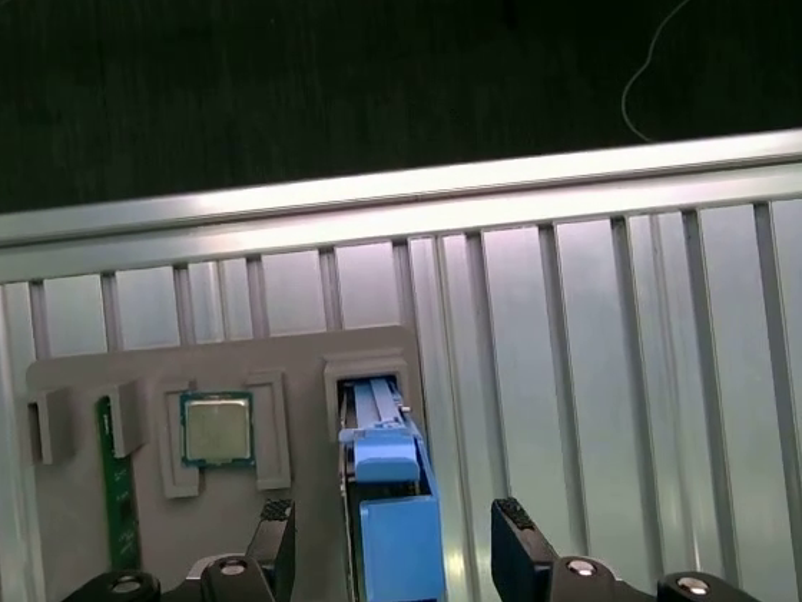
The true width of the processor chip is 3.6 cm.
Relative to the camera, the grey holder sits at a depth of 29.3 cm.
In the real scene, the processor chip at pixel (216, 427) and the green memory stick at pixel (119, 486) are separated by 5.6 cm, point to point.
